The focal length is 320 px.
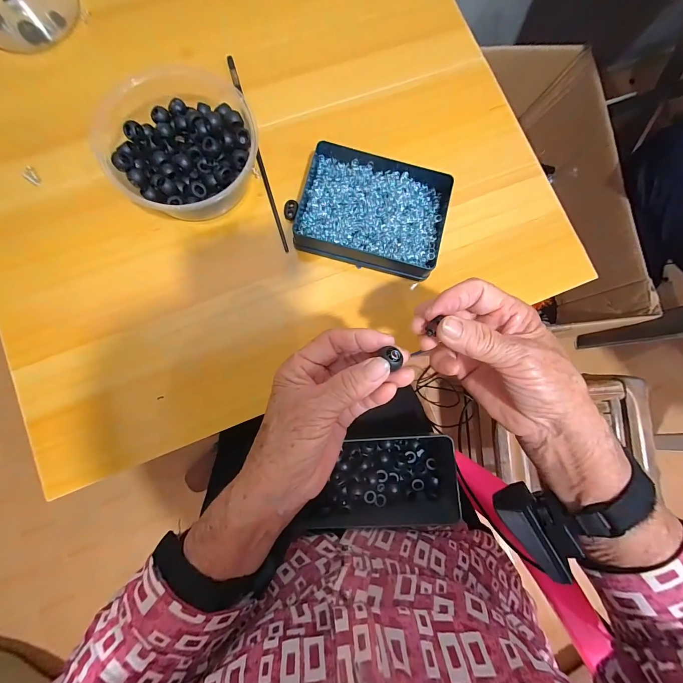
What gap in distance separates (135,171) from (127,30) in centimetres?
21.0

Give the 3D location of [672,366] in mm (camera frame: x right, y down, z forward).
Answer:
(906, 68, 874)

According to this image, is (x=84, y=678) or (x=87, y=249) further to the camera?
(x=87, y=249)

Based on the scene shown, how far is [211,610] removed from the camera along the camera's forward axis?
218 millimetres

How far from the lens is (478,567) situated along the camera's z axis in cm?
33.3

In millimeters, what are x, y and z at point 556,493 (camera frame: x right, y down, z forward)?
(166, 118, 246)

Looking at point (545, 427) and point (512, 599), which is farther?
point (512, 599)

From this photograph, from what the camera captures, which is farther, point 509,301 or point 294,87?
point 294,87

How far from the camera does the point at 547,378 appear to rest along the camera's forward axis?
201 millimetres

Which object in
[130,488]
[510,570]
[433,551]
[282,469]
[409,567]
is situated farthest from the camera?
[130,488]

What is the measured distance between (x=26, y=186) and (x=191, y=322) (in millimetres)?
231

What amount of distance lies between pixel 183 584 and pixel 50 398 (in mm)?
213

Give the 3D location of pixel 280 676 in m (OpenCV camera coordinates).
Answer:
(-0.038, 0.209, 0.199)

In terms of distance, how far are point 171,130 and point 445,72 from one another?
1.034 ft

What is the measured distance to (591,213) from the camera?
63.2 cm

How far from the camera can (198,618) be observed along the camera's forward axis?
214 mm

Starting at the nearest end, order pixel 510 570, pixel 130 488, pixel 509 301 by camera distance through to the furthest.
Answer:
1. pixel 509 301
2. pixel 510 570
3. pixel 130 488

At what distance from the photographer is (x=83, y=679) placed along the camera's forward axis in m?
0.208

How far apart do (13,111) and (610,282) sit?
918 millimetres

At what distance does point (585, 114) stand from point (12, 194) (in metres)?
0.913

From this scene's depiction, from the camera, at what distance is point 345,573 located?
0.277 meters

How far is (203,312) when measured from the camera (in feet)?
1.053

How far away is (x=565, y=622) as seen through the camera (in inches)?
12.33
